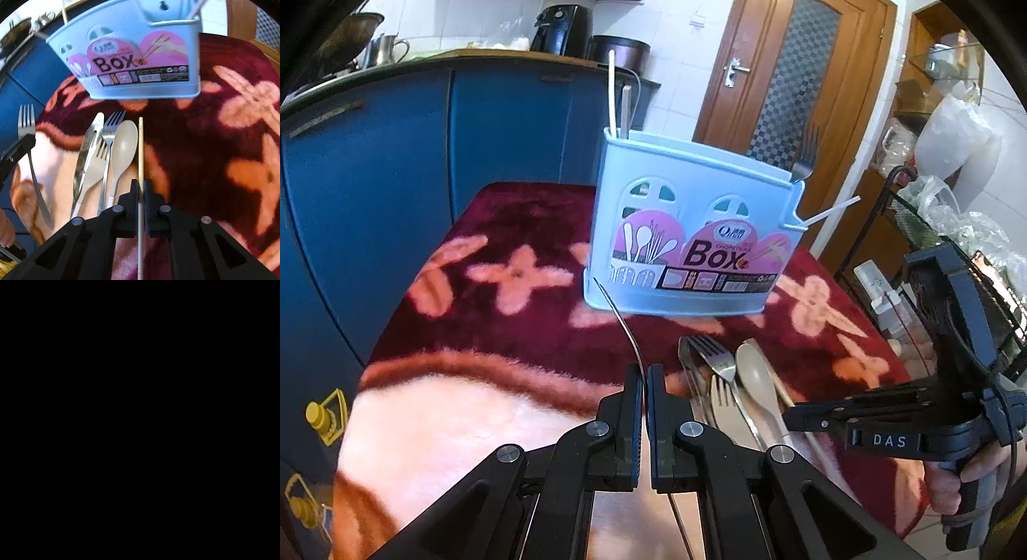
Operator: Tell me the distance from the viewpoint to the steel fork seen at 26,130.
Robot: About 4.4 inches.
Operator: Any idea how far the blanket seen at 247,134 is from the metal knife seen at 88,151?
Robot: About 7.6 inches.
Operator: What's the depth to the surface at 221,124?
Robot: About 5.1 inches.
Operator: How far into the scene is the surface at 60,170, counting from the camera?
Robot: About 6.4 inches.
Operator: Check whether the distance from the camera to the beige plastic fork seen at 94,166 exceeds 2.8 inches.
Robot: Yep.
Operator: The metal knife seen at 88,151 is how far from the camera?
Robot: About 6.1 inches.
Operator: How far from the camera would you say the blanket seen at 247,134 is?
Robot: About 4.5 inches.
Operator: How far off is the beige spoon seen at 124,144 from whoever took this picture?
Robot: About 5.4 inches.
